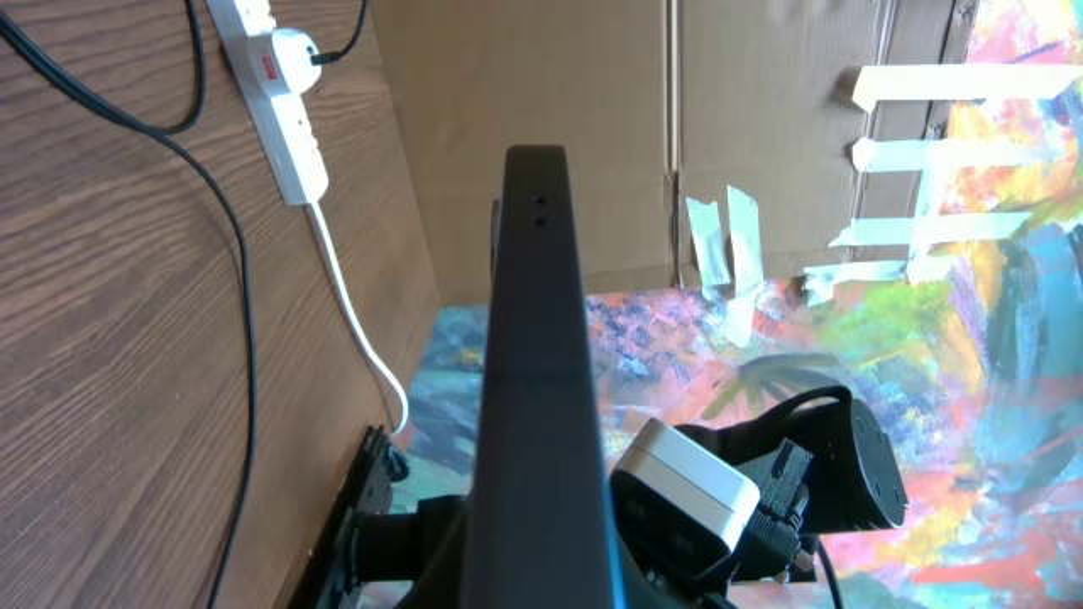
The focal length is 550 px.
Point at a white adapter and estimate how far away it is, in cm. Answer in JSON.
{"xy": [268, 51], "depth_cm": 44.4}
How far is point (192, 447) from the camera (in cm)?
38.0
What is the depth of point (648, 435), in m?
0.18
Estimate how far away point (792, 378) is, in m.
1.11
